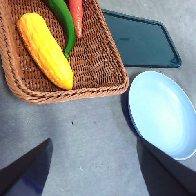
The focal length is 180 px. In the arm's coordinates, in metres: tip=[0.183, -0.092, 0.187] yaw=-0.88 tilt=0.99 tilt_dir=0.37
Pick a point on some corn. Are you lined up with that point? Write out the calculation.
Corn: at (45, 50)
Where the gripper would land if it went straight down: (41, 180)
Gap right in the image ≈ -0.034 m, ignoring height (the point only appears right of the landing spot because of the viewpoint)
Gap up in the image ≈ 0.169 m
Image right, in the arm's axes = (cos(yaw), sin(yaw)) = (cos(-0.88), sin(-0.88)) = (0.637, -0.771)
Image up, in the arm's axes = (-sin(yaw), cos(yaw)) = (0.771, 0.637)
Move = gap right * image right + gap up * image up = -0.034 * (0.637, -0.771) + 0.169 * (0.771, 0.637) = (0.109, 0.134) m
Goal = tip + move = (0.183, -0.092) + (0.109, 0.134) = (0.292, 0.042) m
Length of the move = sqrt(0.109^2 + 0.134^2) = 0.173 m
Lined up (within 0.02 m)? 0.173 >= 0.02, so no
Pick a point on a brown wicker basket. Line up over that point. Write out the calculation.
Brown wicker basket: at (11, 69)
Where the gripper would land if it went straight down: (41, 180)
Gap right in the image ≈ -0.070 m
Gap up in the image ≈ 0.113 m
Image right, in the arm's axes = (cos(yaw), sin(yaw)) = (cos(-0.88), sin(-0.88)) = (0.637, -0.771)
Image up, in the arm's axes = (-sin(yaw), cos(yaw)) = (0.771, 0.637)
Move = gap right * image right + gap up * image up = -0.070 * (0.637, -0.771) + 0.113 * (0.771, 0.637) = (0.043, 0.126) m
Goal = tip + move = (0.183, -0.092) + (0.043, 0.126) = (0.226, 0.034) m
Length of the move = sqrt(0.043^2 + 0.126^2) = 0.133 m
Lined up to begin with (within 0.02 m)? 0.133 >= 0.02, so no
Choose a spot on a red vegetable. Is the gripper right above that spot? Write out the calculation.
Red vegetable: at (76, 16)
Where the gripper would land if it went straight down: (41, 180)
Gap right in the image ≈ 0.013 m
Gap up in the image ≈ 0.292 m
Image right, in the arm's axes = (cos(yaw), sin(yaw)) = (cos(-0.88), sin(-0.88)) = (0.637, -0.771)
Image up, in the arm's axes = (-sin(yaw), cos(yaw)) = (0.771, 0.637)
Move = gap right * image right + gap up * image up = 0.013 * (0.637, -0.771) + 0.292 * (0.771, 0.637) = (0.233, 0.176) m
Goal = tip + move = (0.183, -0.092) + (0.233, 0.176) = (0.416, 0.084) m
Length of the move = sqrt(0.233^2 + 0.176^2) = 0.292 m
Lined up (within 0.02 m)? 0.292 >= 0.02, so no
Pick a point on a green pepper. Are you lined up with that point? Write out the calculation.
Green pepper: at (61, 21)
Where the gripper would land if it went straight down: (41, 180)
Gap right in the image ≈ -0.014 m, ignoring height (the point only appears right of the landing spot because of the viewpoint)
Gap up in the image ≈ 0.279 m
Image right, in the arm's axes = (cos(yaw), sin(yaw)) = (cos(-0.88), sin(-0.88)) = (0.637, -0.771)
Image up, in the arm's axes = (-sin(yaw), cos(yaw)) = (0.771, 0.637)
Move = gap right * image right + gap up * image up = -0.014 * (0.637, -0.771) + 0.279 * (0.771, 0.637) = (0.206, 0.189) m
Goal = tip + move = (0.183, -0.092) + (0.206, 0.189) = (0.389, 0.097) m
Length of the move = sqrt(0.206^2 + 0.189^2) = 0.280 m
Lined up (within 0.02 m)? 0.280 >= 0.02, so no
